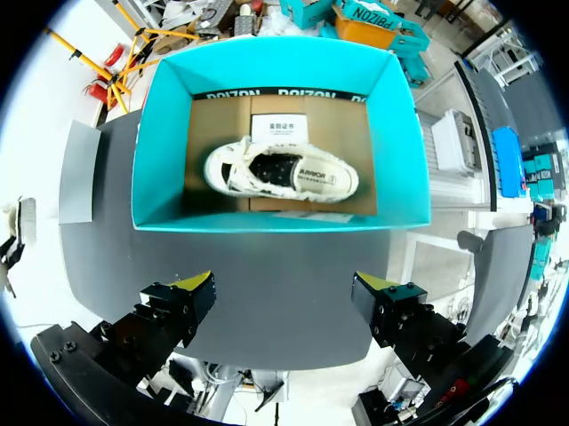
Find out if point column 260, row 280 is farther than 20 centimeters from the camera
yep
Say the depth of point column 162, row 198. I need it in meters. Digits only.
0.262
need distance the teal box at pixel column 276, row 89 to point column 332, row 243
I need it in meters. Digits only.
0.327
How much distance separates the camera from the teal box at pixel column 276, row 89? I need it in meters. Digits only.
0.319
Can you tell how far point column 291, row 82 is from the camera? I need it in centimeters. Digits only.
29.8
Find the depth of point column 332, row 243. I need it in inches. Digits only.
13.9
